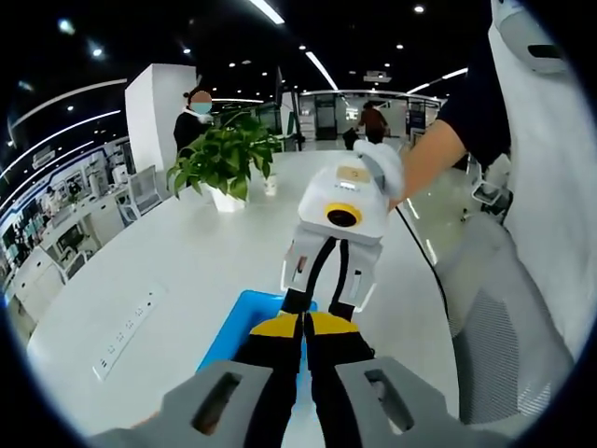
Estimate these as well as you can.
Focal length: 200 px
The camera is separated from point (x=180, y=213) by 74 centimeters.
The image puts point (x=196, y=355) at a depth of 23 centimeters.
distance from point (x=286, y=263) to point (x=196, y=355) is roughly 24 centimeters
